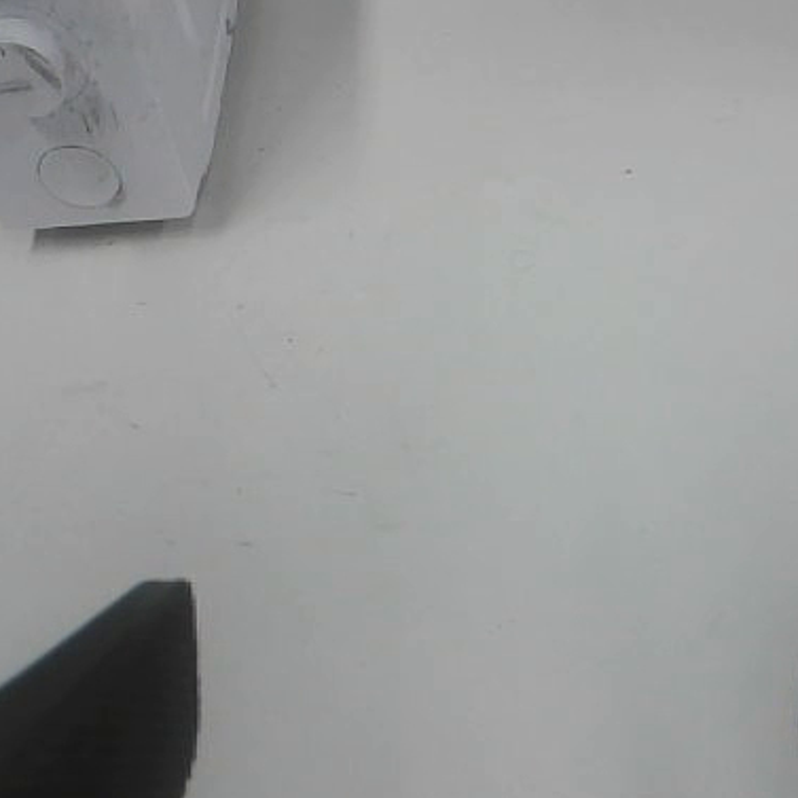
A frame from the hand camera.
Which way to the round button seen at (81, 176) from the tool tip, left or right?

left

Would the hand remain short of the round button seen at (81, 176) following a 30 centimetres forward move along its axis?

Yep.

